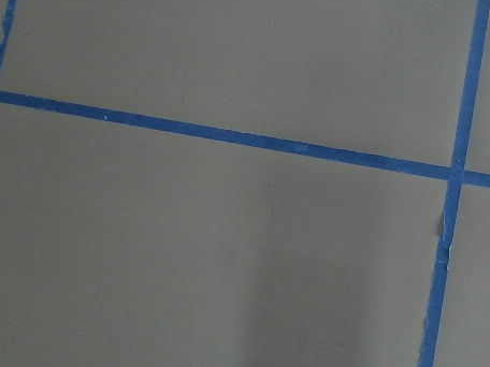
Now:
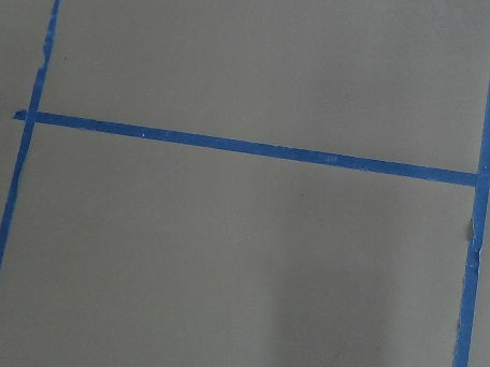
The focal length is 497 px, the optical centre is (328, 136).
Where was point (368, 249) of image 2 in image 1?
[335, 242]
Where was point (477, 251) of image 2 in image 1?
[447, 247]
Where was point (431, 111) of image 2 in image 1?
[405, 101]
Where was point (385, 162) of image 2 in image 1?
[356, 153]
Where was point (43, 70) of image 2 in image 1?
[2, 46]
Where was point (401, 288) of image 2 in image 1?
[368, 282]
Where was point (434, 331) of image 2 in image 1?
[401, 327]
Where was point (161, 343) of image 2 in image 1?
[119, 335]
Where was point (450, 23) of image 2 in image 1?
[429, 10]
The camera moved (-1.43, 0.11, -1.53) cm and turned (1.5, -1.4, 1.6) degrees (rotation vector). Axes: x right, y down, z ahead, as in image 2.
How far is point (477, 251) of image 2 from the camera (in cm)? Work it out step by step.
Match in image 1: (447, 247)
Lens distortion: small
With the camera's turn undone = (447, 247) rotated by (-1.5, 1.4, -1.6) degrees = (464, 258)
Disparity in x = 464 − 477 = -13 px
Pixels from centre = 464 − 328 = 136 px
Depth = (focal length × move right − pixels from centre × move ahead) / disparity = (497 × (-1.43) − 136 × (-1.53)) / (-13) = (-710.71 − (-208.08)) / (-13) = -502.63 / (-13) = 38.7 cm
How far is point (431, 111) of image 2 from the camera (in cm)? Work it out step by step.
Match in image 1: (405, 101)
Lens distortion: small
With the camera's turn undone = (405, 101) rotated by (-1.5, 1.4, -1.6) degrees = (417, 112)
Disparity in x = 417 − 431 = -14 px
Pixels from centre = 417 − 328 = 89 px
Depth = (focal length × move right − pixels from centre × move ahead) / disparity = (497 × (-1.43) − 89 × (-1.53)) / (-14) = (-710.71 − (-136.17)) / (-14) = -574.54 / (-14) = 41.0 cm
